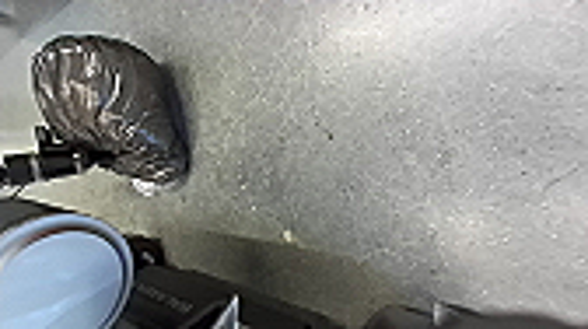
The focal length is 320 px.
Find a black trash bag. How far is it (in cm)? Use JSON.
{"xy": [99, 85], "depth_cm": 50.9}
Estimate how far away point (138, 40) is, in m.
0.67
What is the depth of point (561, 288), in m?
0.31
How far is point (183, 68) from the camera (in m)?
0.60
